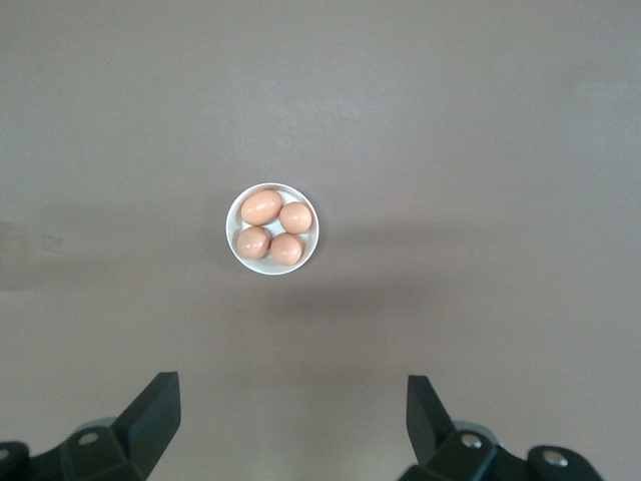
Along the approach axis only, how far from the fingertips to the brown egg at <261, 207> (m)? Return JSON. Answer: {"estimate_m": 0.347}
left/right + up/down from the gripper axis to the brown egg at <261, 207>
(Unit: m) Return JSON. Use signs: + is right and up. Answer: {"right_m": -0.065, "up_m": 0.064}
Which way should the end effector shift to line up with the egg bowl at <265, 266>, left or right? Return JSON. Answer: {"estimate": "left"}
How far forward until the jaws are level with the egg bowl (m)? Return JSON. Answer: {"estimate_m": 0.352}
